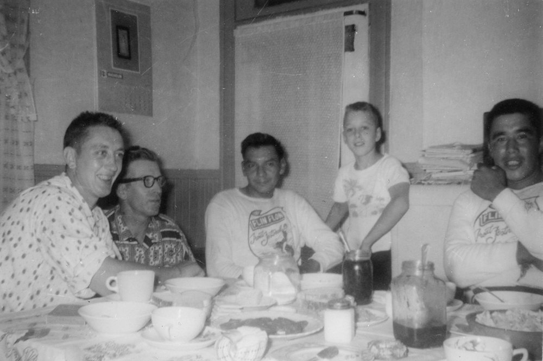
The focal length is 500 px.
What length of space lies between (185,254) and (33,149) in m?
1.00

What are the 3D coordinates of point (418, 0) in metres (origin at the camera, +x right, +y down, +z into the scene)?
(0.81, -1.00, 2.76)

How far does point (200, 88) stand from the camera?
12.0 ft

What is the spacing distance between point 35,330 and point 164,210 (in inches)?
91.4

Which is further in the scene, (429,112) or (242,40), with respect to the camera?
(242,40)

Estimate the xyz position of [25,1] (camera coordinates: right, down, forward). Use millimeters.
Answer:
(-1257, -917, 2549)

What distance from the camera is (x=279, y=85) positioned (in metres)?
3.37

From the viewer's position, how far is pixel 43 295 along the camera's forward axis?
1539 mm

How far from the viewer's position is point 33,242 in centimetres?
155

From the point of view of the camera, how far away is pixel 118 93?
3.08 meters

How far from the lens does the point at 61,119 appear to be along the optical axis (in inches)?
107

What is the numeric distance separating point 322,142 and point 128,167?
49.3 inches

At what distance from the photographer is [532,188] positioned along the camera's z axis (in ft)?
6.31

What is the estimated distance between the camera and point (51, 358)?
3.23 feet

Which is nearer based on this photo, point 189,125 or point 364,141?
point 364,141

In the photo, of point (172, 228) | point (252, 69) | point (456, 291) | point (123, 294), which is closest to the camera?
point (123, 294)

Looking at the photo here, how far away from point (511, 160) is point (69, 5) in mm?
2394

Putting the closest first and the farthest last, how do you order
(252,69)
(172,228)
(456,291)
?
(456,291) → (172,228) → (252,69)

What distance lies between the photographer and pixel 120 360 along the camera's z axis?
3.03ft

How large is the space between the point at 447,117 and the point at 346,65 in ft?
2.24

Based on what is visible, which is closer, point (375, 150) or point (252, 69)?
point (375, 150)

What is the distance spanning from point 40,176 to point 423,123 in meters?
2.12

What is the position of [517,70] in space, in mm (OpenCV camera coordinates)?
(1230, -551, 2488)
